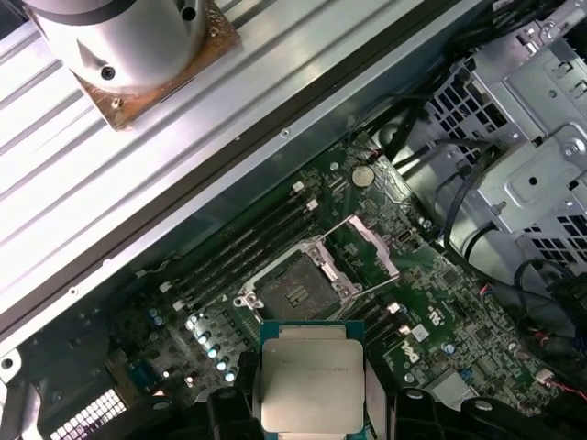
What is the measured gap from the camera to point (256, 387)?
13.2 centimetres

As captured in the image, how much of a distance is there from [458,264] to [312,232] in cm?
13.8

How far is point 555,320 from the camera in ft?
1.058

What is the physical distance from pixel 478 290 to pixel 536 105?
16.3 cm

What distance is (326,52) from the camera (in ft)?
1.210

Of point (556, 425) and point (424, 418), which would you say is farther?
point (556, 425)

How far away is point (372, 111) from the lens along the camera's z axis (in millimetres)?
332

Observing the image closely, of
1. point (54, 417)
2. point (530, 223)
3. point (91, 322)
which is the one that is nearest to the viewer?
point (54, 417)

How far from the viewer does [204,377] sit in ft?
1.079

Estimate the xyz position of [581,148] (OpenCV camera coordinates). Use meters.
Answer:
(0.207, -0.053, 0.256)

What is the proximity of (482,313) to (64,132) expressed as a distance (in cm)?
44.5

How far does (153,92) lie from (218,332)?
0.792 ft

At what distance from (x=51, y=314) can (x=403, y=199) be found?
0.926 feet

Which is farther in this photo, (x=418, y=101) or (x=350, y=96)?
(x=418, y=101)

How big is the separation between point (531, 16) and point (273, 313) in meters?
0.301

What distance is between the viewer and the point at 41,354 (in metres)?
0.214

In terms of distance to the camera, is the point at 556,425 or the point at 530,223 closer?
the point at 530,223

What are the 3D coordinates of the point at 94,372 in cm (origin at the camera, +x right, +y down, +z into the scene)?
(-14.4, 10.8, 26.2)

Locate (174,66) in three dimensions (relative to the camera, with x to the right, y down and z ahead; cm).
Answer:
(-11.2, -15.0, 34.6)

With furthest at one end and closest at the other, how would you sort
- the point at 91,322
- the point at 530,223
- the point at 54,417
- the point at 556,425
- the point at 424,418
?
the point at 556,425 > the point at 91,322 > the point at 530,223 > the point at 54,417 > the point at 424,418

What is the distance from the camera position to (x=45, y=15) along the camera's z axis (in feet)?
0.884

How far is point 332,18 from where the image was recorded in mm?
371

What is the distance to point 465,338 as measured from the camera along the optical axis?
0.330m
